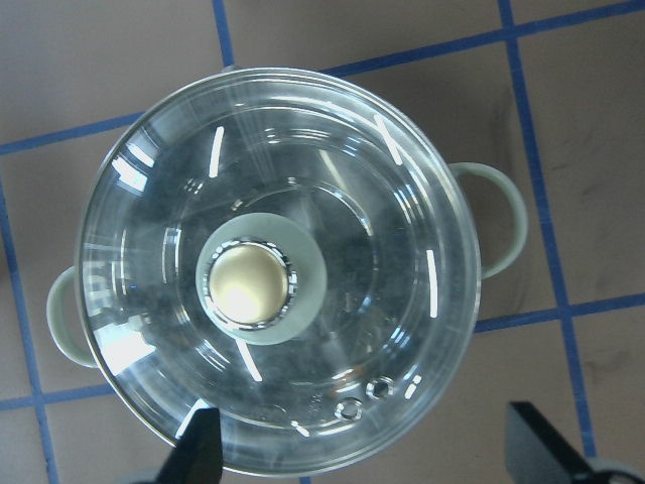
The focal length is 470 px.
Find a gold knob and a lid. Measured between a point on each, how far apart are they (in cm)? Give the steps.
Gold knob: pixel (249, 279), depth ≈ 23.6 cm
Lid: pixel (278, 256), depth ≈ 24.0 cm
Gap in the image plane ≈ 1.8 cm
Depth gap = 24.0 − 23.6 = 0.4 cm
Total distance = √(gap in the image plane² + depth gap²) = √(1.8² + 0.4²) = 1.8 cm
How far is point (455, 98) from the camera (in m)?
0.40
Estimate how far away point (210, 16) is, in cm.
41.5
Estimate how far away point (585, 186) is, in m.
0.38
